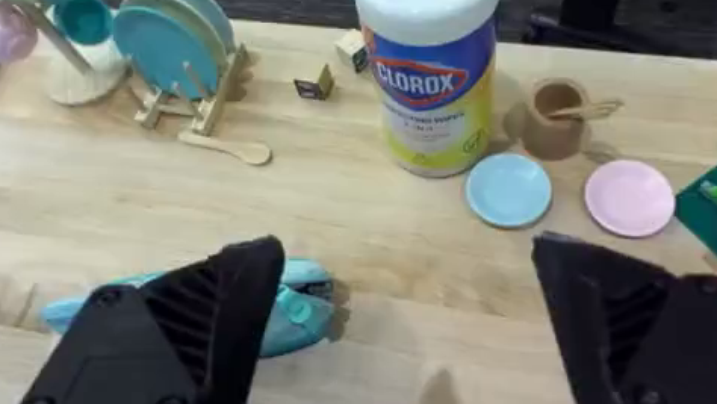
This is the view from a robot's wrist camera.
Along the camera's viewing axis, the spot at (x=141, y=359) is 13 cm out.
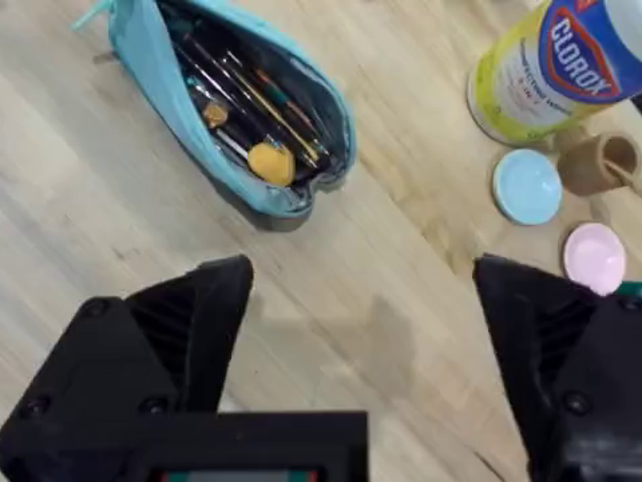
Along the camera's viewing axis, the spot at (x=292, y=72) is 38 cm out.
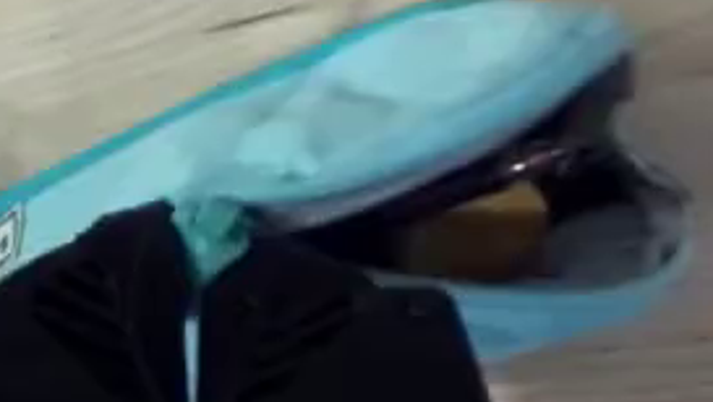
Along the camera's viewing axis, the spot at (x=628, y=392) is 29 cm out.
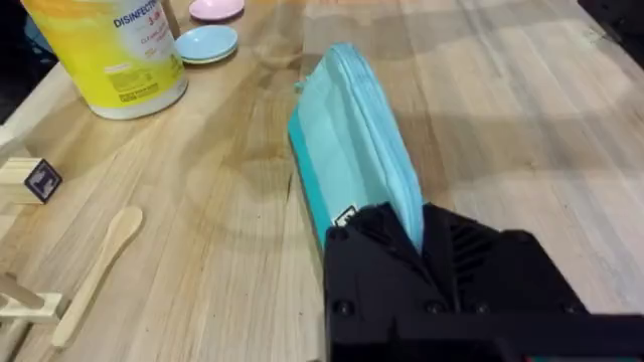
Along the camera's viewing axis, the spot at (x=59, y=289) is 26 cm out.
